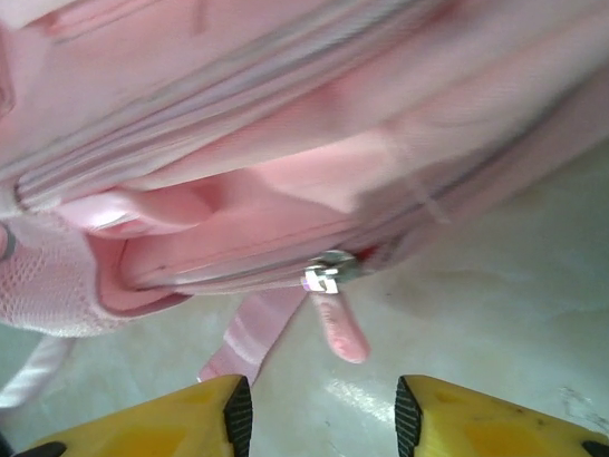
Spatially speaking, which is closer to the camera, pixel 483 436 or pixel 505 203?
pixel 483 436

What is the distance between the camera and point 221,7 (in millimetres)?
94

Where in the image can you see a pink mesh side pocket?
(42,282)

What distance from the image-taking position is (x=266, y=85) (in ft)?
0.292

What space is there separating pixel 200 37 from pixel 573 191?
11.1 centimetres

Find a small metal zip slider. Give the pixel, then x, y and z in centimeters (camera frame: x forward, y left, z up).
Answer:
(324, 276), at (12.1, -0.5, -1.3)

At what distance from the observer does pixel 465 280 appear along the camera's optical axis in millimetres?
144

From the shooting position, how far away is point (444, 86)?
0.268ft

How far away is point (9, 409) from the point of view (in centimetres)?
36.4

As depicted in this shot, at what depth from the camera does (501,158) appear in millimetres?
106

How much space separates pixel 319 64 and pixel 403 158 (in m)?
0.027

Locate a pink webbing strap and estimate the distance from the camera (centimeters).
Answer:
(254, 332), 19.9 centimeters

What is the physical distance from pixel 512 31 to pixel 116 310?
0.137 meters

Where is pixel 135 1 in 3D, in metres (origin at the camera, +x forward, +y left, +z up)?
(0.109, 0.041, 0.056)

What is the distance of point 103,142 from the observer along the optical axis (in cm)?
11.0

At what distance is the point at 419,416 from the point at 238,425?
0.115 ft

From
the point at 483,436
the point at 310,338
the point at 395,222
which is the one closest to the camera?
the point at 483,436

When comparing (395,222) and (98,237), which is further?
(98,237)

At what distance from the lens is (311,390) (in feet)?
0.590

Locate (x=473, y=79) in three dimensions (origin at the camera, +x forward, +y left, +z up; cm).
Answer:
(8.1, -3.2, 2.8)
